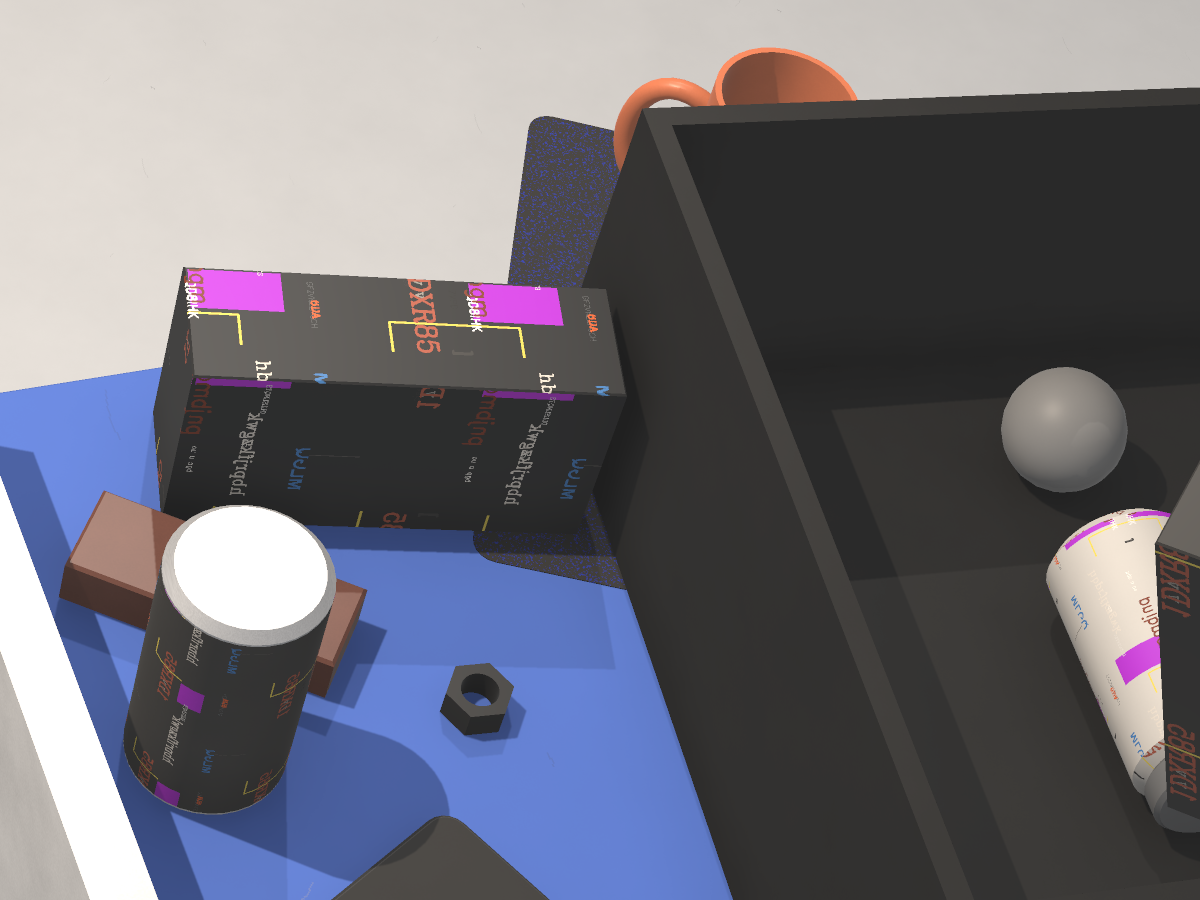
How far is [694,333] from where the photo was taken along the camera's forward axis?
4.539 ft

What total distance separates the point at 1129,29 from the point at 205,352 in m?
1.557

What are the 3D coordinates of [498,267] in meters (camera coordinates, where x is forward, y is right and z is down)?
(2.456, -0.073, -0.131)

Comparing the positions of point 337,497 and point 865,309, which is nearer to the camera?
point 337,497

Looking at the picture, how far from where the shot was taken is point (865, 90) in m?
2.668

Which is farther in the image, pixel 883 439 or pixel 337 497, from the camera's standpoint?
pixel 883 439

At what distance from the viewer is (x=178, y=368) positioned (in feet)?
4.625

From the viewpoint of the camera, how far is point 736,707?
4.493 ft

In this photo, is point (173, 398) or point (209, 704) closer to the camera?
point (209, 704)

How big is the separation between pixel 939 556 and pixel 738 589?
0.194 metres

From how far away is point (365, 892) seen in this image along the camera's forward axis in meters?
1.340

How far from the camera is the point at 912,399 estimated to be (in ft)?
5.197

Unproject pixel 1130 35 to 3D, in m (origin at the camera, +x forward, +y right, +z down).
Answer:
(2.785, 0.431, -0.337)

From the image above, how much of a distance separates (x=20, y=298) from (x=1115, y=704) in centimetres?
109.6

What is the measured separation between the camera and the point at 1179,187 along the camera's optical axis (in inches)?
60.98

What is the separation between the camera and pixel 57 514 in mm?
1432

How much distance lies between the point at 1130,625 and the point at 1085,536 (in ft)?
0.161
